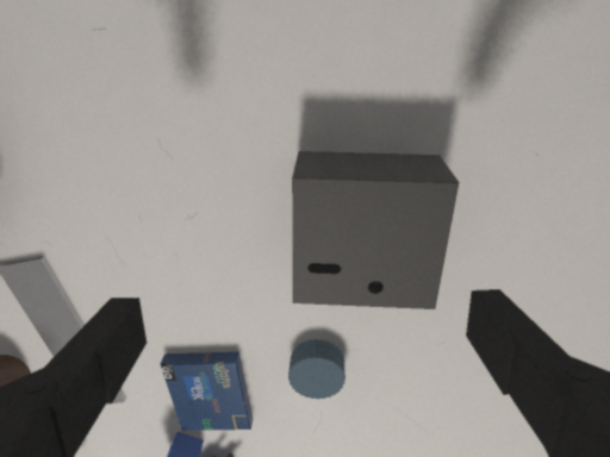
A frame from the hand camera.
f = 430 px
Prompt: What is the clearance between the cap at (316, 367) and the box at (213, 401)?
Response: 0.032 m

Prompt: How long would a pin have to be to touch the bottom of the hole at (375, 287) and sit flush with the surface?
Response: 0.005 m

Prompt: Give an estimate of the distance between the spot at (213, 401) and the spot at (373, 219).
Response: 0.179 m

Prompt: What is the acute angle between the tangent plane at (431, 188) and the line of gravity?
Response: 88 degrees

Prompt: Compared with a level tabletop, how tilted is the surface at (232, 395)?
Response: 0 degrees

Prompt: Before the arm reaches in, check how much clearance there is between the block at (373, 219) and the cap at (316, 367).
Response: 0.055 m

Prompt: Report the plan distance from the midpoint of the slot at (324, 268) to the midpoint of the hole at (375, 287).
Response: 0.026 m

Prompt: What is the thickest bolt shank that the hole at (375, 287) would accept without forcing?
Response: 0.007 m

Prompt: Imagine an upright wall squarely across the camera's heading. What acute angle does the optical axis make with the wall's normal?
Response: 62 degrees

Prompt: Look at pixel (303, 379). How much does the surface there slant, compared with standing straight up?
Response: 90 degrees

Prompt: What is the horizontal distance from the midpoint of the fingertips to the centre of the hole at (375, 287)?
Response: 0.039 m

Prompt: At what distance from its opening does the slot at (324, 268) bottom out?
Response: 0.007 m

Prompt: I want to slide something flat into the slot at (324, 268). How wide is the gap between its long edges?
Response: 0.006 m

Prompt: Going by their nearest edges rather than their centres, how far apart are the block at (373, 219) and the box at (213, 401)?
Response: 0.078 m

